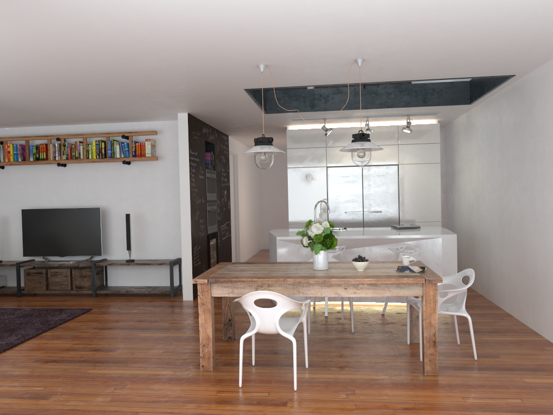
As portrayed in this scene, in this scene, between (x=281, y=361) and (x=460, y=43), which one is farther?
(x=281, y=361)

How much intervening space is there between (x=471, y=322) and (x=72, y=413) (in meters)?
3.02

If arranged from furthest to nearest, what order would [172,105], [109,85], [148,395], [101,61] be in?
[172,105] → [109,85] → [101,61] → [148,395]

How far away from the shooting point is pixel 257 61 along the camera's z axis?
403 centimetres

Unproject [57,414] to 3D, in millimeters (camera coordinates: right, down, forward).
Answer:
(-1411, 1331, 3087)

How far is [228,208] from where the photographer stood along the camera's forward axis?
28.3 feet

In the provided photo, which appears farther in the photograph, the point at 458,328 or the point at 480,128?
the point at 480,128

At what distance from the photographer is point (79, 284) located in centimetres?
688

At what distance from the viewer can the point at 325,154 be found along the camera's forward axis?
7671 mm

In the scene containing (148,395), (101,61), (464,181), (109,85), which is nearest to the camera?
(148,395)

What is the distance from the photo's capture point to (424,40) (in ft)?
11.7

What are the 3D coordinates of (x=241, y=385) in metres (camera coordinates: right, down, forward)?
(-0.25, 1.28, 3.44)

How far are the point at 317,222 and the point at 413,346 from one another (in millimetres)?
1417

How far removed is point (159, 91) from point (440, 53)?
283 centimetres

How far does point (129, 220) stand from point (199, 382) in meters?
3.75

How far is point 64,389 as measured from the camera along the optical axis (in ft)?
11.5

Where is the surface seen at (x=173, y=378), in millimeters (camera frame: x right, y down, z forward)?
(-789, 1303, 3652)

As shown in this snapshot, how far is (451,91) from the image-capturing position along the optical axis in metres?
6.24

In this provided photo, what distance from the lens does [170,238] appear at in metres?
7.01

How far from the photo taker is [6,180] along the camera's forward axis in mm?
7295

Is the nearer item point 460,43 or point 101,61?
point 460,43

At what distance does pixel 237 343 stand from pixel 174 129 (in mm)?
3629

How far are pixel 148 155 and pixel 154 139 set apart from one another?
12.6 inches
